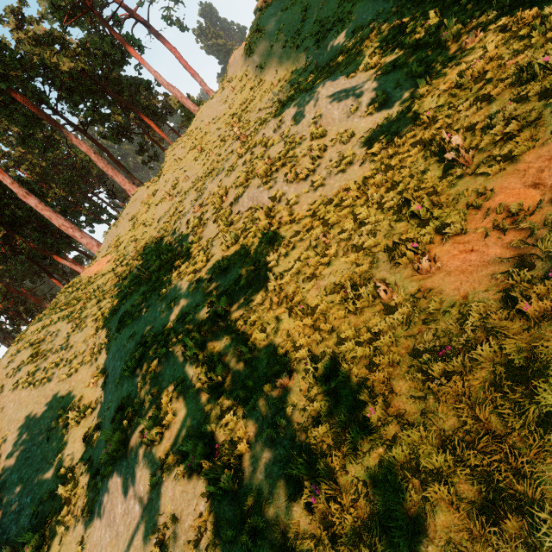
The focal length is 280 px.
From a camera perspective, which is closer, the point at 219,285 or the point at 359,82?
the point at 219,285

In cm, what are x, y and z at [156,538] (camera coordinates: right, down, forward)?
(-204, 449, 472)

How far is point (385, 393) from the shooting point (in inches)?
153

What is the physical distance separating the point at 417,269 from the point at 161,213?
1784 cm

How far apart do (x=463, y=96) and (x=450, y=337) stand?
6692mm

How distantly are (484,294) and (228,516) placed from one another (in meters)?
4.98

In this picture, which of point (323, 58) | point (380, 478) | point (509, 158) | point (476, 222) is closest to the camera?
point (380, 478)

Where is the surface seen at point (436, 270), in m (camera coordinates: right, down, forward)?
(2.70, -0.09, 4.64)

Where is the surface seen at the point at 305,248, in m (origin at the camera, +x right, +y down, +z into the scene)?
(0.76, -0.69, 7.05)

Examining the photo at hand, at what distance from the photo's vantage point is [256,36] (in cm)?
2091

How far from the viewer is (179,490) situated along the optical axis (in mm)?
5035

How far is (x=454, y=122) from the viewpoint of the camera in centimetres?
676

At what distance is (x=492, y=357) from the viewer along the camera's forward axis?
3.25 m

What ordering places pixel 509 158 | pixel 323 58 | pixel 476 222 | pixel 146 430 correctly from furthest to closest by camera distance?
pixel 323 58
pixel 146 430
pixel 509 158
pixel 476 222

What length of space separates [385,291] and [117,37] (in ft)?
127

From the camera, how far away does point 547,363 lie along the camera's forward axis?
2.84 meters

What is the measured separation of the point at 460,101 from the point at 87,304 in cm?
1798

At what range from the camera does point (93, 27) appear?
155 ft

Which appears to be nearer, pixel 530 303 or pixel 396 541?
pixel 396 541

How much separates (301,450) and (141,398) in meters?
5.08

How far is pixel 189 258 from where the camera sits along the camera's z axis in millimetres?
10773

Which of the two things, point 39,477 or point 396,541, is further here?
point 39,477

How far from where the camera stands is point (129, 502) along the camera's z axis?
5.80 metres
